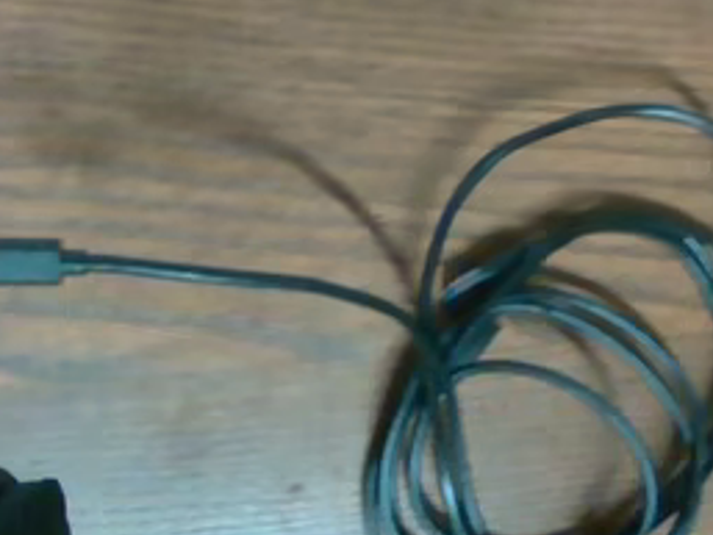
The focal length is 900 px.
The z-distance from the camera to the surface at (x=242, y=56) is 13 in.
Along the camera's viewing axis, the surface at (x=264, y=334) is 13 in out.
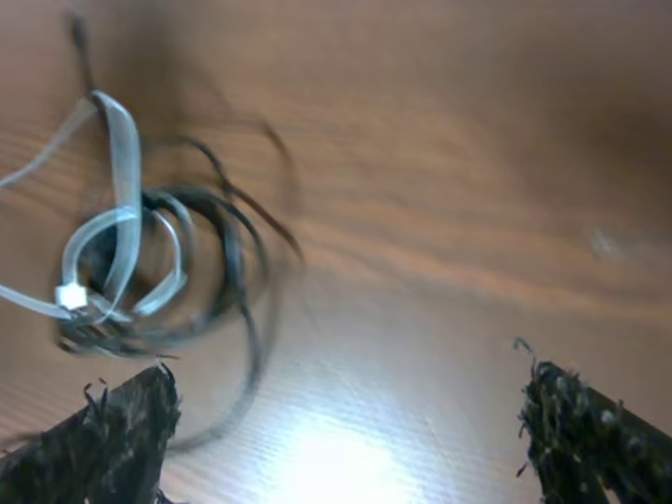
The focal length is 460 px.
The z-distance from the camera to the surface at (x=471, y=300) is 11 in.
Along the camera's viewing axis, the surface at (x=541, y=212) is 11 in out.
